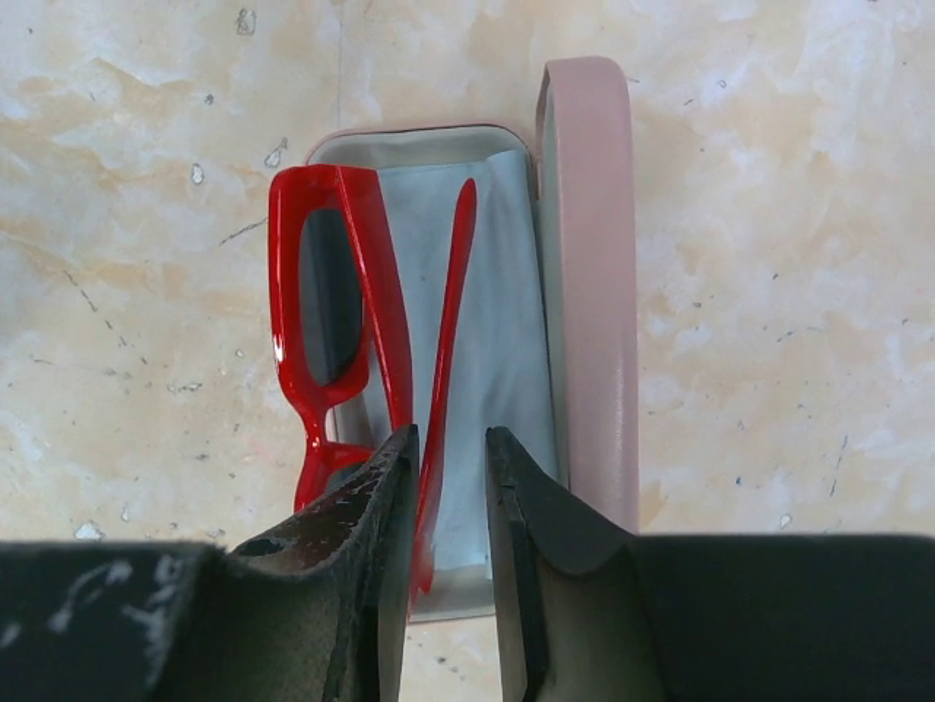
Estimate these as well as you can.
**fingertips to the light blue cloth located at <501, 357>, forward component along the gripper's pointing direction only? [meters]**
That'd be 0.029 m.

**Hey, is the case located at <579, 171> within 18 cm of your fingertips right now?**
yes

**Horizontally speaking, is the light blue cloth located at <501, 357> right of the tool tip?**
yes

